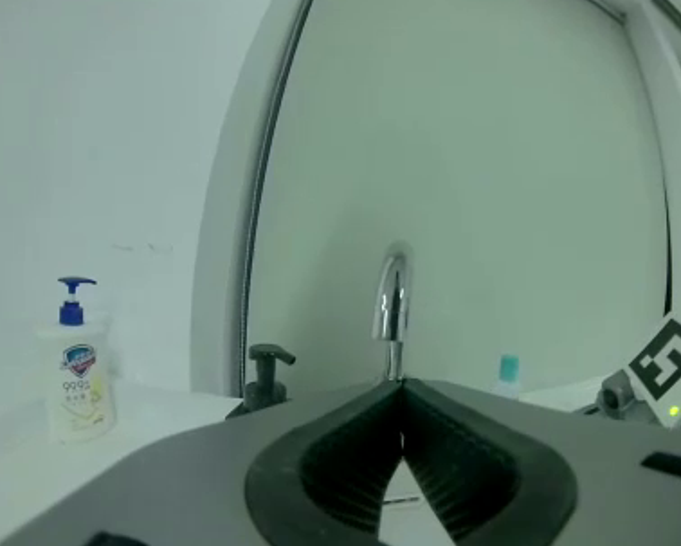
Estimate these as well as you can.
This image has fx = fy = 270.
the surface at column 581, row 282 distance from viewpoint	0.59 m
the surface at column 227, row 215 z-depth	0.45 m
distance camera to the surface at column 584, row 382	0.36 m
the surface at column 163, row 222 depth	0.36 m
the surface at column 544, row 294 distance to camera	0.58 m
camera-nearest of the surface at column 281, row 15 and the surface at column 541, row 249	the surface at column 281, row 15
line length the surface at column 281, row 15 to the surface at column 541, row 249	0.84 m
